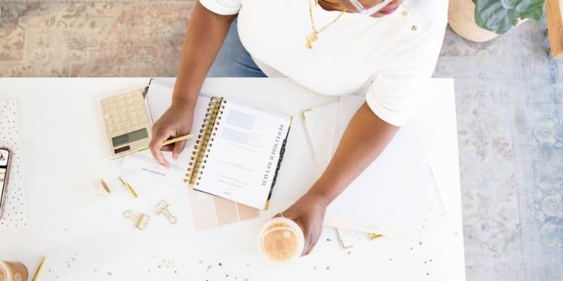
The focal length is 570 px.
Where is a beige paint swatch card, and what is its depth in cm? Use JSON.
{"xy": [217, 211], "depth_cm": 127.3}
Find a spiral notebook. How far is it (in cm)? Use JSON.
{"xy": [233, 149], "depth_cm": 127.2}
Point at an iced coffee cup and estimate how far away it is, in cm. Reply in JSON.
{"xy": [281, 239], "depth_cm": 112.6}
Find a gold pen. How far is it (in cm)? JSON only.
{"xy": [164, 143], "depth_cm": 124.5}
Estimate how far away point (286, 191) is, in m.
1.290
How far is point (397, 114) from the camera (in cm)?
117.8
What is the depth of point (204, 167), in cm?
126.9
